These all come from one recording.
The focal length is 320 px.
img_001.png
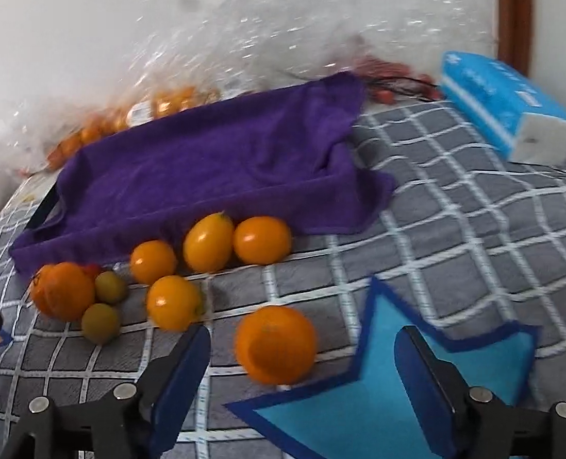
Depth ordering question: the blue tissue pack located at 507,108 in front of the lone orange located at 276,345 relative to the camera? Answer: No
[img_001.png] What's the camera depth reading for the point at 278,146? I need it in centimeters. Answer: About 29.6 cm
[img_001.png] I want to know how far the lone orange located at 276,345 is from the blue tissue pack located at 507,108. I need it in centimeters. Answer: About 26.6 cm
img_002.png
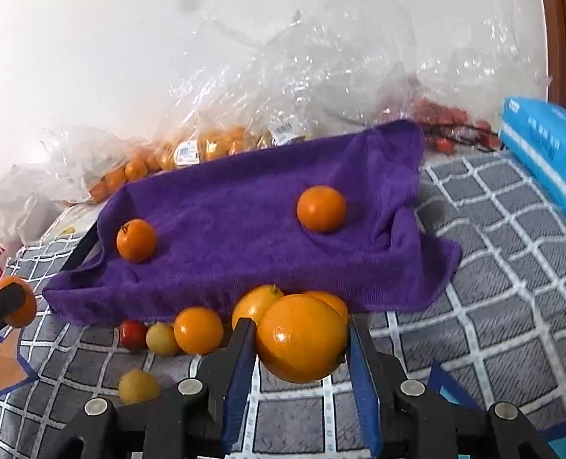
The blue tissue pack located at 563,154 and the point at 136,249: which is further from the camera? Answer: The point at 136,249
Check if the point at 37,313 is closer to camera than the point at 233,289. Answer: No
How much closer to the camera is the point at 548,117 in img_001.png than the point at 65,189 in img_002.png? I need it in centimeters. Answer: 25.3 cm
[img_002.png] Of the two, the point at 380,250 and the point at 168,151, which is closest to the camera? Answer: The point at 380,250
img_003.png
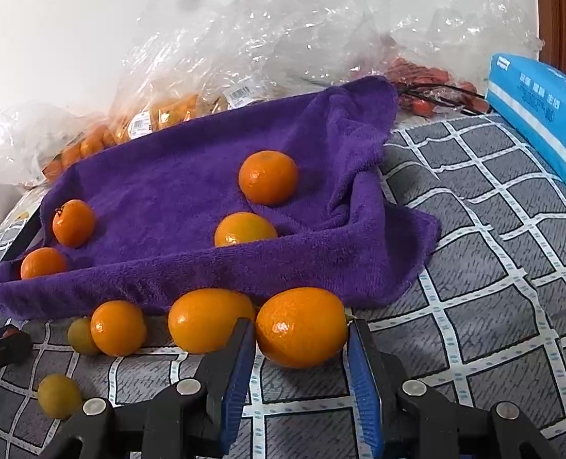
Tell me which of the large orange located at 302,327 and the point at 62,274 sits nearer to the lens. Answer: The large orange located at 302,327
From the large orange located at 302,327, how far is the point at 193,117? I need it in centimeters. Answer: About 34.8 cm
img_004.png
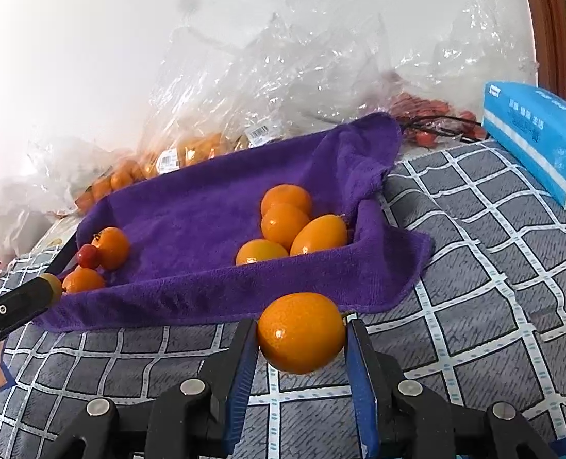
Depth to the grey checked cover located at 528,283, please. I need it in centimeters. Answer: About 13.7 cm
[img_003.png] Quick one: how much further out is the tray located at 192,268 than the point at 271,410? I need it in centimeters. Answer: About 3.3 cm
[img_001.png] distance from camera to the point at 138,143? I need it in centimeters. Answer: About 37.2 cm
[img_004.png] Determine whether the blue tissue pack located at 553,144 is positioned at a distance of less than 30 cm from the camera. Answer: Yes
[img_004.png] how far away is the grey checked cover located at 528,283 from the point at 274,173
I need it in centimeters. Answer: About 26.8 cm
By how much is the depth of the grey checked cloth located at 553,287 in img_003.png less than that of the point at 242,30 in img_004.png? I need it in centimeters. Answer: 31.7 cm
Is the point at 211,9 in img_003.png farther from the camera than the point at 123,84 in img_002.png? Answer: No
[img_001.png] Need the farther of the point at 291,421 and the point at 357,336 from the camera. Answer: The point at 357,336
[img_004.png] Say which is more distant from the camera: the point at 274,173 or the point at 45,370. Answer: The point at 274,173
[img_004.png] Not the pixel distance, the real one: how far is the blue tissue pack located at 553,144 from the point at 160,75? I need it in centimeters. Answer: About 48.8 cm
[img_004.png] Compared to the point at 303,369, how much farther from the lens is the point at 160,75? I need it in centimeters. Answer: About 30.9 cm
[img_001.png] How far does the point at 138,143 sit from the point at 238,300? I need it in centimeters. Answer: About 28.8 cm
